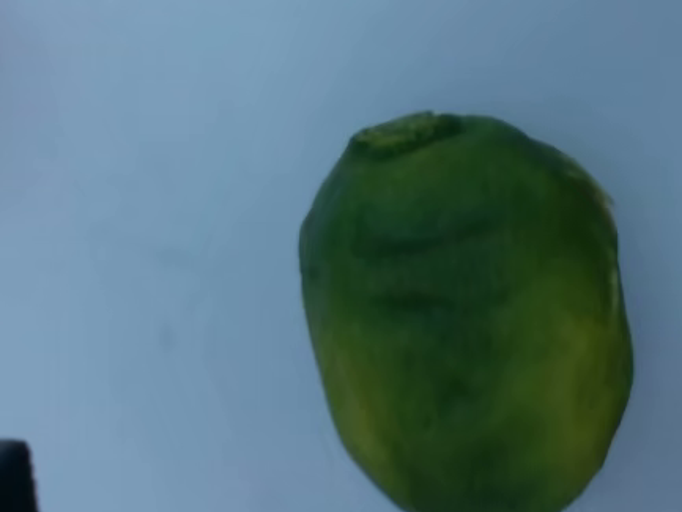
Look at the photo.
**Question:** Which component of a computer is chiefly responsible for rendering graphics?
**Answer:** The graphics processing unit (GPU).

**Question:** Guess how far the green fruit near 465,328 is from the lens. Answer in inches.
**Answer:** 7.5 inches

**Question:** Report the depth value at the surface at 504,243. Answer in inches.
**Answer:** 7.6 inches

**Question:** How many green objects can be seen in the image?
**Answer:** There is one green object in the image.

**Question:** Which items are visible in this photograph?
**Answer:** A rounded green object resembling a fruit rests on a pale bluish surface, and part of a dark object appears at the lower left edge.

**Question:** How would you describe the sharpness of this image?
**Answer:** The image is rather soft and blurry, with little fine detail.

**Question:** Give the depth of the surface at 185,430 relative to the camera. Answer in inches.
**Answer:** 9.3 inches

